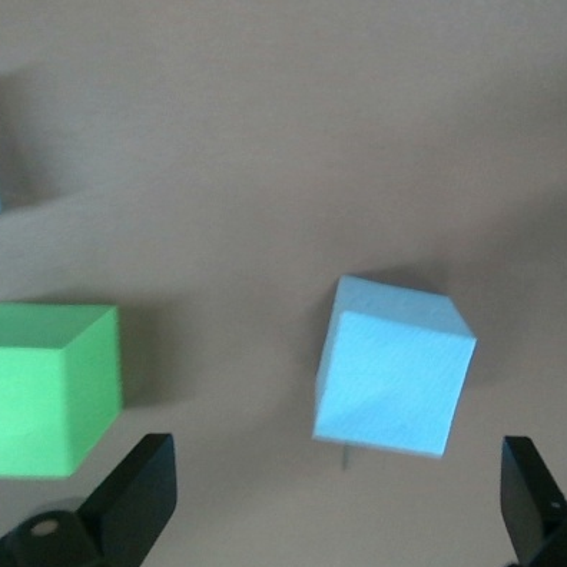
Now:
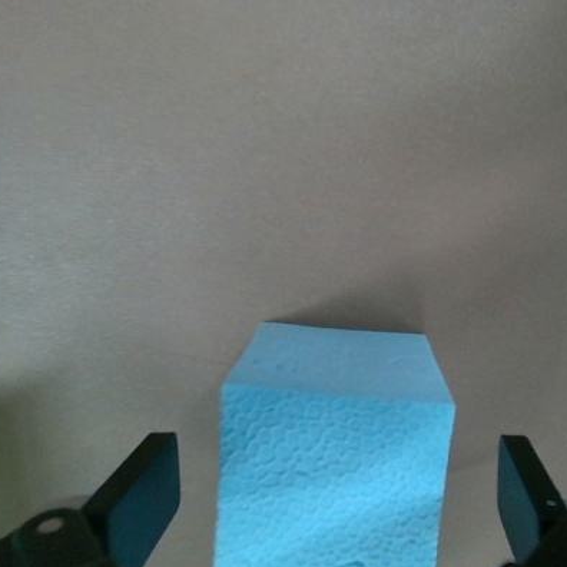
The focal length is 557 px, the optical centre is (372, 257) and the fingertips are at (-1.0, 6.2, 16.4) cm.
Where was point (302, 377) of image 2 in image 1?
[384, 313]
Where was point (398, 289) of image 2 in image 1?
[433, 260]
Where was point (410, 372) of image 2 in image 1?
[446, 319]
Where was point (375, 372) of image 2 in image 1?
[425, 316]
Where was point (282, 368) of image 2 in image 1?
[370, 306]
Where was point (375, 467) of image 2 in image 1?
[423, 371]
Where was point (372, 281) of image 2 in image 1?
[417, 251]
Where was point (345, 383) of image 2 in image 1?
[409, 320]
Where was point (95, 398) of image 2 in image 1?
[219, 312]
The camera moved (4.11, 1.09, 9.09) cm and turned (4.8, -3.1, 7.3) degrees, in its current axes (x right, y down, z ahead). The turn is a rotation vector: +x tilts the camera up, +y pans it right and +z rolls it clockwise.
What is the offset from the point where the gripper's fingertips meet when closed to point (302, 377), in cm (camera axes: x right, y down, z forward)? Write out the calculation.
In image 1: (384, 313)
Lens distortion: small
Corrected for the turn = (384, 313) rotated by (-4.8, 3.1, -7.3) degrees = (425, 357)
Disparity in x = 425 - 302 = 123 px
Pixels from centre = 425 - 372 = 53 px
Depth = (focal length * move right - pixels from centre * move ahead) / disparity = (557 * 4.11 - 53 * 9.09) / 123 = (2289.27 - 481.77) / 123 = 1807.5 / 123 = 14.7 cm
Right of the camera = (x - centre x) * depth / focal length = (302 - 372) * 14.7 / 557 = -1.8 cm
Down from the camera = (y - centre y) * depth / focal length = (377 - 257) * 14.7 / 557 = 3.2 cm
Offset = (right, down, depth) - fingertips = (-1.8, 3.2, 14.7) - (-1.0, 6.2, 16.4) = (-0.8, -3.0, -1.7) cm
Is that point where the fingertips would close? no
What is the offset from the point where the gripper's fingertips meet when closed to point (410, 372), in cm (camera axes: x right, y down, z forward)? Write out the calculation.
In image 1: (446, 319)
Lens distortion: small
Corrected for the turn = (446, 319) rotated by (-4.8, 3.1, -7.3) degrees = (488, 355)
Disparity in x = 488 - 410 = 78 px
Pixels from centre = 488 - 372 = 116 px
Depth = (focal length * move right - pixels from centre * move ahead) / disparity = (557 * 4.11 - 116 * 9.09) / 78 = (2289.27 - 1054.44) / 78 = 1234.83 / 78 = 15.8 cm
Right of the camera = (x - centre x) * depth / focal length = (410 - 372) * 15.8 / 557 = 1.1 cm
Down from the camera = (y - centre y) * depth / focal length = (372 - 257) * 15.8 / 557 = 3.3 cm
Offset = (right, down, depth) - fingertips = (1.1, 3.3, 15.8) - (-1.0, 6.2, 16.4) = (2.1, -2.9, -0.6) cm
Is that point where the fingertips would close? no
